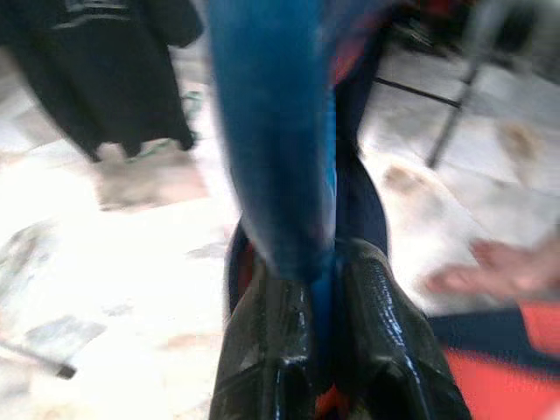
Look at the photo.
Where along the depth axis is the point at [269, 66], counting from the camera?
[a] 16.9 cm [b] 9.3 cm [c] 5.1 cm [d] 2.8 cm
[c] 5.1 cm
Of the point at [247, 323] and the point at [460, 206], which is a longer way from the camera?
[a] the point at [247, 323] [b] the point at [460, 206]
[b] the point at [460, 206]
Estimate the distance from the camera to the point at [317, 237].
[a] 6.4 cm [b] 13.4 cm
[a] 6.4 cm
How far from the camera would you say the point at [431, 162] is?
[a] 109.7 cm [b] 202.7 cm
[a] 109.7 cm
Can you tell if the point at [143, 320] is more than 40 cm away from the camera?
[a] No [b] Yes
[b] Yes
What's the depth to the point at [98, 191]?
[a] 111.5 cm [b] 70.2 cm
[a] 111.5 cm
